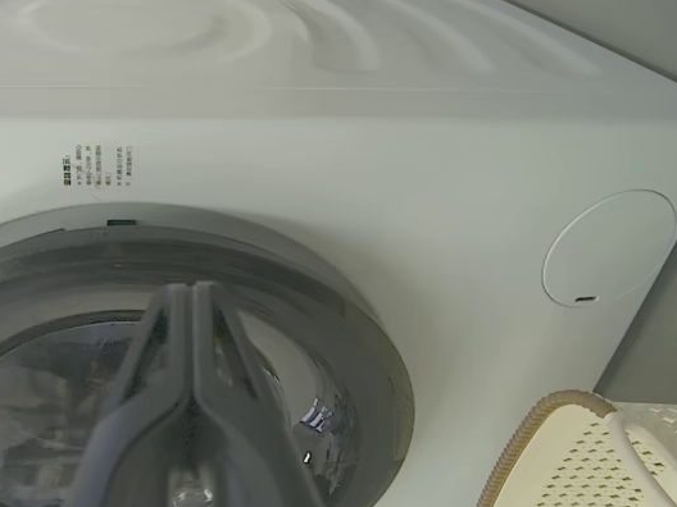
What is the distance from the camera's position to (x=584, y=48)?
0.580 m

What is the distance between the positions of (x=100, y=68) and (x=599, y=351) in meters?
0.460

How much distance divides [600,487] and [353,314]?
27.6 cm

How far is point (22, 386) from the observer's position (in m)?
0.451

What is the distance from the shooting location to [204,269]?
373mm

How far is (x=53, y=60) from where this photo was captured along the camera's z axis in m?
0.397

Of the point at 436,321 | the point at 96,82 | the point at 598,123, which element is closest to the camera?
the point at 96,82

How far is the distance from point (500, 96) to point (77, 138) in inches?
11.13

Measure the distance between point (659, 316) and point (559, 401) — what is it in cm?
14.4

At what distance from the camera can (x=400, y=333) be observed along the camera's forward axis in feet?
1.698

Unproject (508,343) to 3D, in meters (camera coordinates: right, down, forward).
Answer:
(0.130, 0.071, 0.555)

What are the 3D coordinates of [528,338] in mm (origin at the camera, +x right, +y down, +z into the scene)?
(146, 66, 557)

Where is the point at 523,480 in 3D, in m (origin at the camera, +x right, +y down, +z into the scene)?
(0.143, 0.182, 0.569)

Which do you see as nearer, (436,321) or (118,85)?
(118,85)

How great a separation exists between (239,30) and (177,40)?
6.2cm

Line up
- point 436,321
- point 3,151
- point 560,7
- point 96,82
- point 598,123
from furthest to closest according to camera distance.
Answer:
point 560,7, point 436,321, point 598,123, point 96,82, point 3,151

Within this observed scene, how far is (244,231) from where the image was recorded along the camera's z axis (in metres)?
0.396

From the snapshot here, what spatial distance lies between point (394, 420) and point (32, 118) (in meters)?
0.339

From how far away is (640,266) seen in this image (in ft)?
1.768

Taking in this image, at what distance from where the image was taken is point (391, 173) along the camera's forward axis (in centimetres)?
42.3

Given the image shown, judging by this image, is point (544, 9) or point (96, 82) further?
point (544, 9)

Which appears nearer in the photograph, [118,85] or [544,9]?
[118,85]

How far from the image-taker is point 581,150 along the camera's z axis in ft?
1.493
